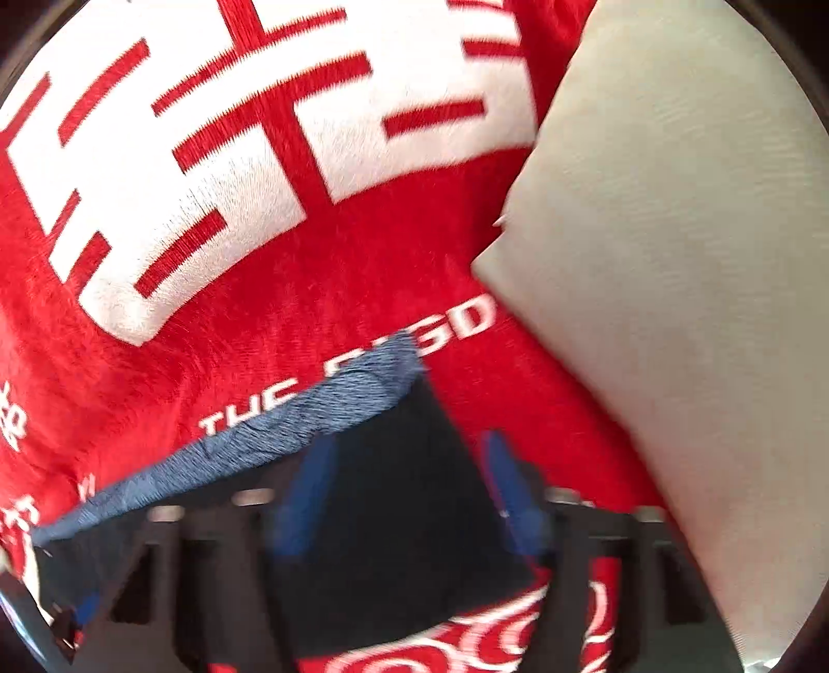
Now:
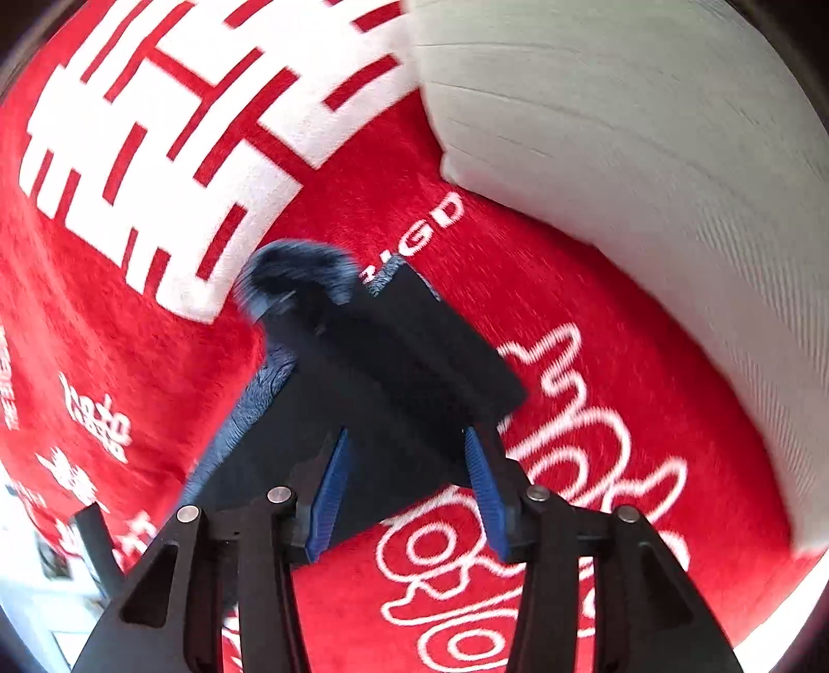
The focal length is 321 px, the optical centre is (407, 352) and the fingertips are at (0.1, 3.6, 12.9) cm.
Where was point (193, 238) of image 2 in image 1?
[143, 234]
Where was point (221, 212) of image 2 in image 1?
[192, 214]
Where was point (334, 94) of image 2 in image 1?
[399, 117]
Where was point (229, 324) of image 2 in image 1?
[159, 354]
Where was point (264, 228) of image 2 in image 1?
[238, 255]
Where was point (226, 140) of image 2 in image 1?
[240, 116]
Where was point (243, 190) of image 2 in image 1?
[232, 195]
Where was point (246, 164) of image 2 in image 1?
[250, 161]
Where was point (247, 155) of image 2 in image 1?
[256, 148]
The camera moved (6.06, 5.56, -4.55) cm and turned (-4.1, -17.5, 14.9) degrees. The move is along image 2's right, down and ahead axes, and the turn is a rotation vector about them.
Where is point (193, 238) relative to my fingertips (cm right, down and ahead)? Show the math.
In image 1: (143, 234)
Lens distortion: too large to triangulate
Depth by eye ≈ 21.9 cm
Right of the camera ≈ -18.6 cm
Down from the camera ≈ -9.9 cm
From the fingertips = (right, down, depth) - fingertips = (-18.6, -9.9, 21.9) - (0.1, 3.6, 12.9) = (-18.7, -13.5, 9.0) cm
Between the fingers? no
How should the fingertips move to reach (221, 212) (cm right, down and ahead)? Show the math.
In image 1: (192, 214)
Lens distortion: large, but it mostly cancels out here
With the camera's turn undone = (192, 214) rotated by (4.1, 17.5, -14.9) degrees = (283, 251)
Shift in x = 283 - 221 = 62 px
Pixels from centre = 283 - 407 = -124 px
Depth = (focal length · move right - pixels from centre · move ahead) / shift = (321 · 6.06 - (-124) · (-4.55)) / 62 = (1945.26 - 564.2) / 62 = 1381.06 / 62 = 22.3 cm
Right of the camera ≈ -16.1 cm
Down from the camera ≈ -12.1 cm
From the fingertips = (right, down, depth) - fingertips = (-16.1, -12.1, 22.3) - (0.1, 3.6, 12.9) = (-16.2, -15.7, 9.4) cm
Between the fingers? no
